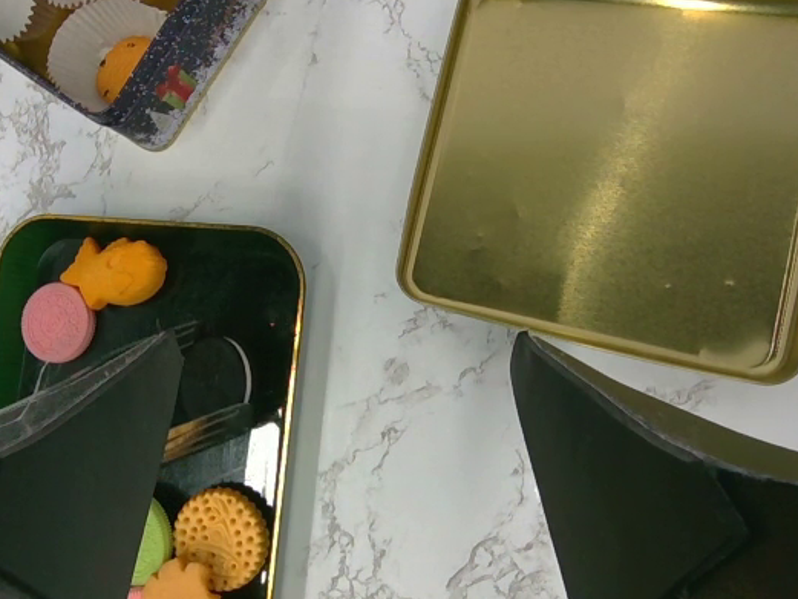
(1) To reach the pink cookie at x=57, y=320 from the image centre, should the gripper move towards or away from the image's left edge?
Solution: towards
(2) From the middle of the image, which direction, left or right, should a sideways sweep go so that it meets the fish-shaped orange cookie at x=123, y=274 on its way to the border?
Solution: left
(3) In a horizontally flipped print of this photo, which half, right or left, should you tell a friend to check for the pink cookie at x=57, y=320?
Solution: right
